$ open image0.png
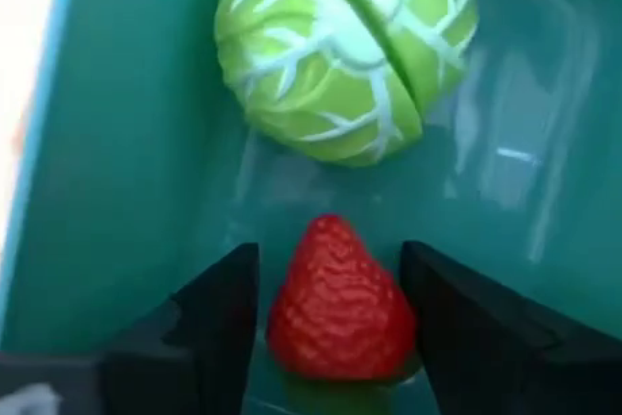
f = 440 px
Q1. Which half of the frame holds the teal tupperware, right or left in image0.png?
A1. right

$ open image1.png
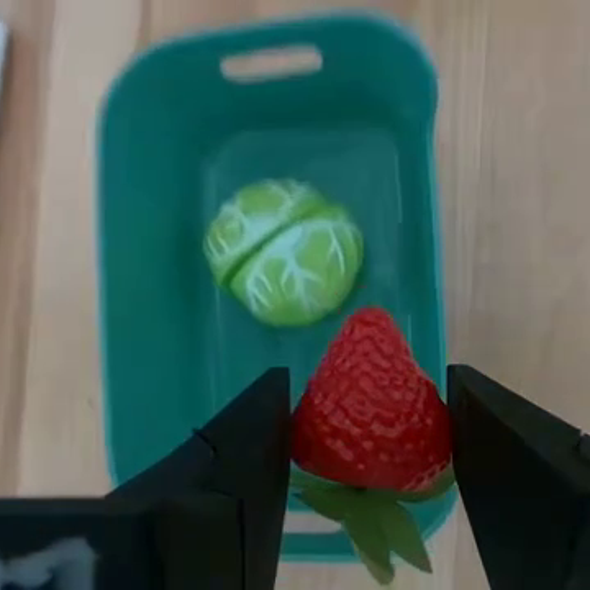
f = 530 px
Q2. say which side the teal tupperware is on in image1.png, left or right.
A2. left

